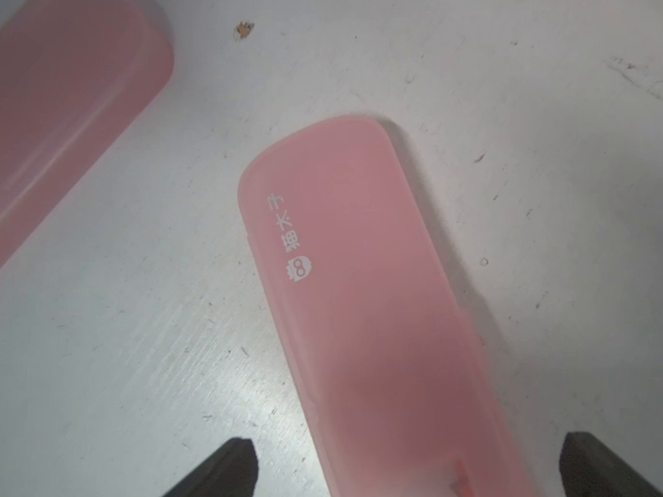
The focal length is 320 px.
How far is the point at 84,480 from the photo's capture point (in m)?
0.17

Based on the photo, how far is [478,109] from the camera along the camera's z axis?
0.494 feet

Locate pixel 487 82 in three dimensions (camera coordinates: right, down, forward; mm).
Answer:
(78, -77, 151)

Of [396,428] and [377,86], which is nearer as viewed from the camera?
[396,428]

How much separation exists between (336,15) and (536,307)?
0.559 feet

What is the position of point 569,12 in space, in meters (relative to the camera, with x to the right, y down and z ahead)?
(0.117, -0.108, 0.146)

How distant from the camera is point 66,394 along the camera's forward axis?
6.78 inches

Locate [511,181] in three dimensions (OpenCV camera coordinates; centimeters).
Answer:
(8.6, -3.0, 14.3)

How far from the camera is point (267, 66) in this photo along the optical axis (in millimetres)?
178

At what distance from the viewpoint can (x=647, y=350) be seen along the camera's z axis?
120mm

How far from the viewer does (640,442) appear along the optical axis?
0.379ft

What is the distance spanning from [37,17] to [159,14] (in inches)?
2.77

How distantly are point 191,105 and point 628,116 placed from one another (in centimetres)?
21.6

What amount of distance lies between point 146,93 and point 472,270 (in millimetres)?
190

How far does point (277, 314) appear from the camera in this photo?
0.501ft

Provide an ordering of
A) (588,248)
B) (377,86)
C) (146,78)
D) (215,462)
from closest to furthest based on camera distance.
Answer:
(215,462) < (588,248) < (377,86) < (146,78)

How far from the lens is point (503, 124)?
147 mm

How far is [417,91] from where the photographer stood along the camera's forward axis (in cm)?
15.9

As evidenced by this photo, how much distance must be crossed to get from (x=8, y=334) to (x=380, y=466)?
0.632ft

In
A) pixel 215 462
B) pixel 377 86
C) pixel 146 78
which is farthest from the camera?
pixel 146 78

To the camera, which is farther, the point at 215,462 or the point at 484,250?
the point at 484,250

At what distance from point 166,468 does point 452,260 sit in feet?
0.53

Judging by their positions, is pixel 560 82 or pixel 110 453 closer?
pixel 560 82
